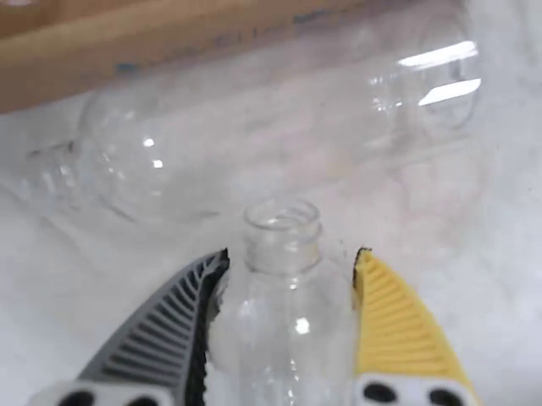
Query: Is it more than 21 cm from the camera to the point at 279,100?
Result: no
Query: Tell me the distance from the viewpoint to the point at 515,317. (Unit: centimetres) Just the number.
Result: 14.9
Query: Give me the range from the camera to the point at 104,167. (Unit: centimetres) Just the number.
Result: 13.4
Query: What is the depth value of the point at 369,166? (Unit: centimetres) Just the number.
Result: 13.8
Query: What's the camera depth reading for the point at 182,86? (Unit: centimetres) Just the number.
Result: 13.0
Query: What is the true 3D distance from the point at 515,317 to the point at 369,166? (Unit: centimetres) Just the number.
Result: 8.4
